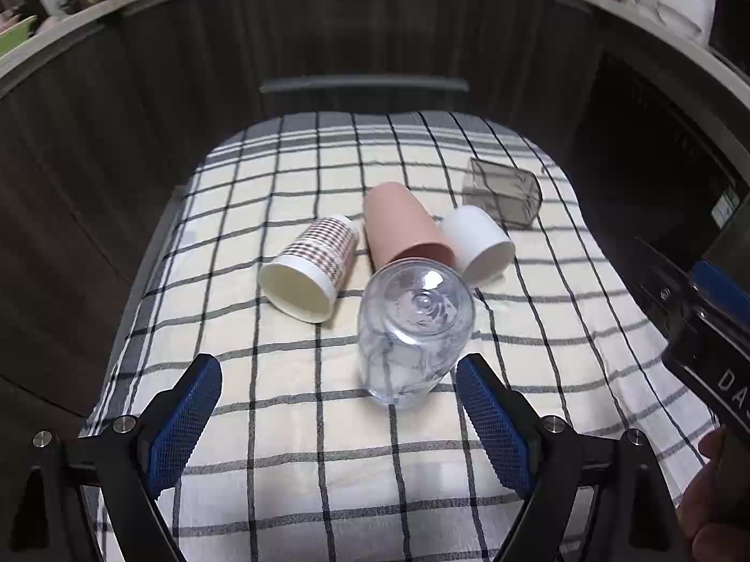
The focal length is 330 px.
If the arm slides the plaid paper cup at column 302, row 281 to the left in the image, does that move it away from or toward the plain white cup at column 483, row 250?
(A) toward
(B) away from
B
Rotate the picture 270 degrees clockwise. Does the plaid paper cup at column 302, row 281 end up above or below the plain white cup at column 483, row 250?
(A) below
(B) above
A
